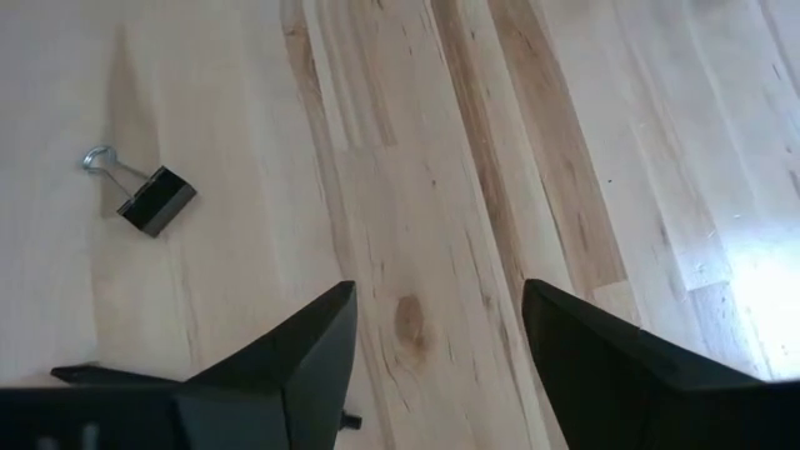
gripper has to go left to reach the binder clip seen at (154, 205)? Write 1 for yes and 0 for no. 1
Report the distance the binder clip seen at (154, 205) lies ahead of the fingertips along the gripper's heading. A rough figure will do. Estimated 0.10 meters.
